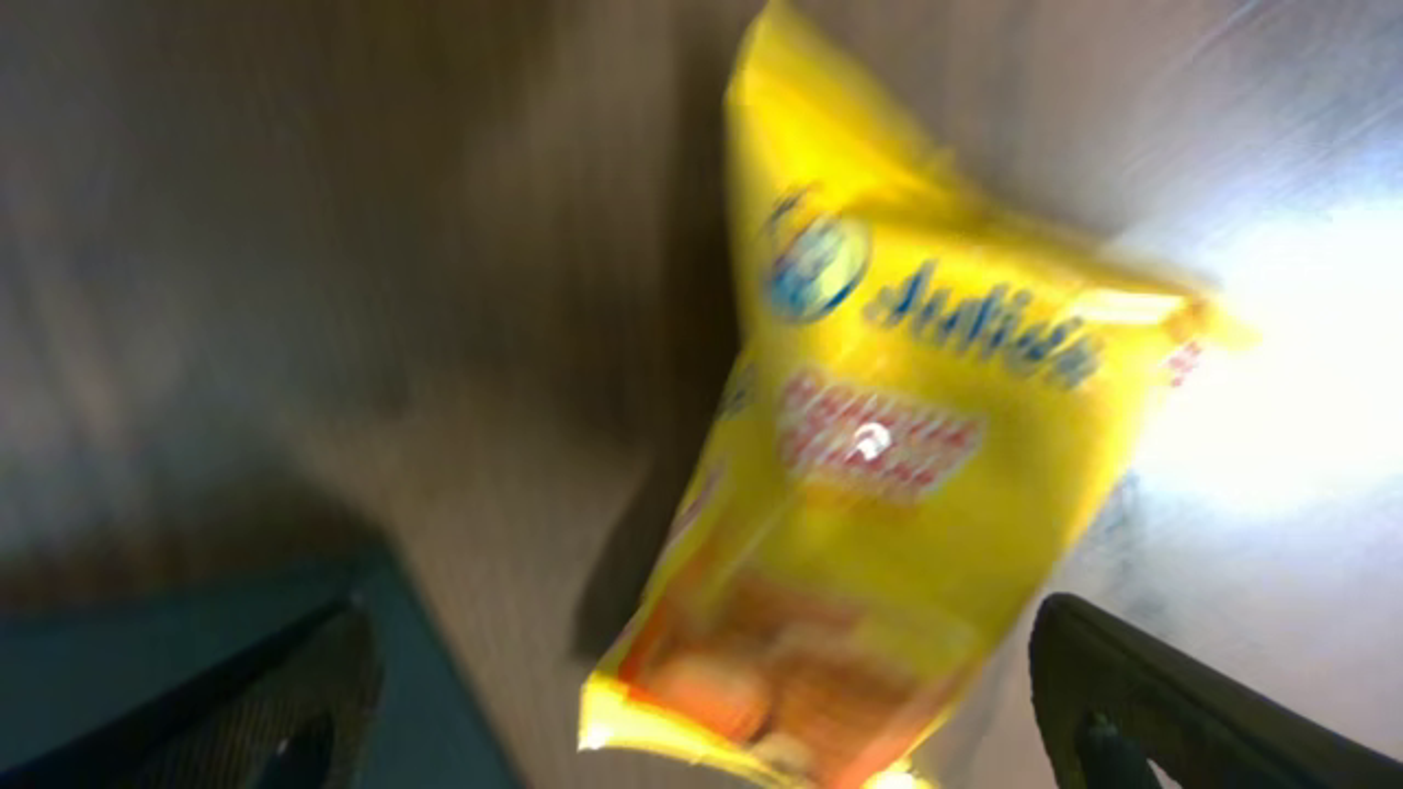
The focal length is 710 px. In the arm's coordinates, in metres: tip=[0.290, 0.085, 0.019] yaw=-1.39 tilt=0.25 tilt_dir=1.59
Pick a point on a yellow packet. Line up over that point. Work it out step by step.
Yellow packet: pixel (967, 353)
Going straight down, the gripper lands at: (701, 631)
Error right in the image ≈ 0.028 m
Error up in the image ≈ 0.043 m
Image right, in the arm's axes = (cos(yaw), sin(yaw)) = (cos(-1.39), sin(-1.39)) = (0.180, -0.984)
Image up, in the arm's axes = (-sin(yaw), cos(yaw)) = (0.984, 0.180)
Move = error right × image right + error up × image up = 0.028 × (0.180, -0.984) + 0.043 × (0.984, 0.180) = (0.047, -0.020) m
Goal = tip + move = (0.290, 0.085) + (0.047, -0.020) = (0.337, 0.065) m
Length of the move = √(0.047² + (-0.020)²) = 0.051 m
Lined up before moving (within 0.02 m)? 0.051 ≥ 0.02, so no
